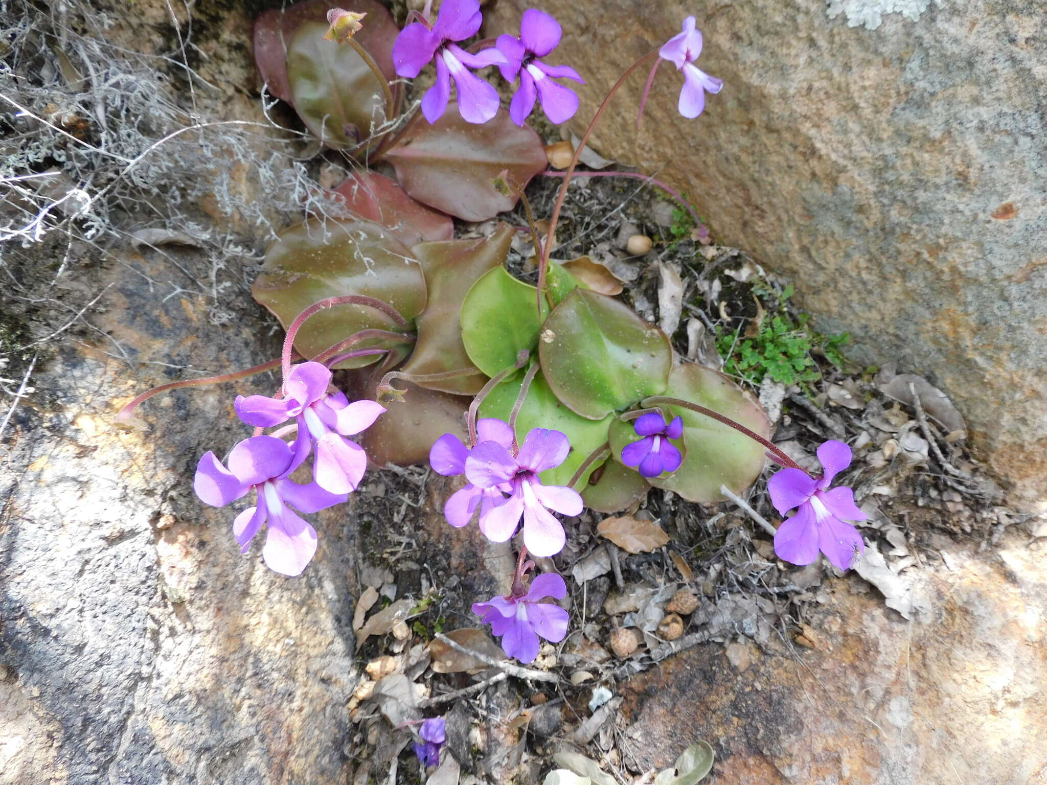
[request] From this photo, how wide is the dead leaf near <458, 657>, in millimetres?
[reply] approximately 15 millimetres
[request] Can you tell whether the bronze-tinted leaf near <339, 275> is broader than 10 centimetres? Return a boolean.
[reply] false
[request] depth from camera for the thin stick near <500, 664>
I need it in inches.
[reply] approximately 9.9 inches
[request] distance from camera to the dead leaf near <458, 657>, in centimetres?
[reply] approximately 25.2 centimetres
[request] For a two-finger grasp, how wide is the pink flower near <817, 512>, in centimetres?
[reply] approximately 3.0 centimetres
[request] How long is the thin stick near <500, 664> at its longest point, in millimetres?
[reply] approximately 44 millimetres
